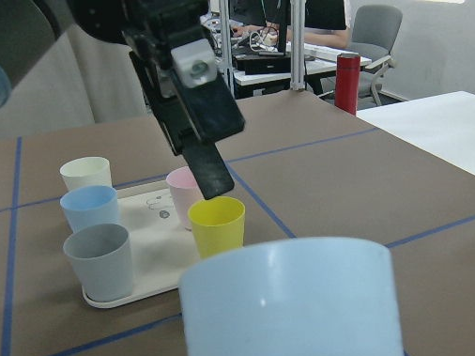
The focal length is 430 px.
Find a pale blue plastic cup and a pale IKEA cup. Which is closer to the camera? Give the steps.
Pale blue plastic cup: at (293, 329), depth ≈ 11.1 cm
Pale IKEA cup: at (86, 171), depth ≈ 74.0 cm
Comparison: 11.1 < 74.0
Closer to the camera: pale blue plastic cup
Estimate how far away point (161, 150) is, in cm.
97.6
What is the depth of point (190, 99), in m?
0.20
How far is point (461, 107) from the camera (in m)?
1.46
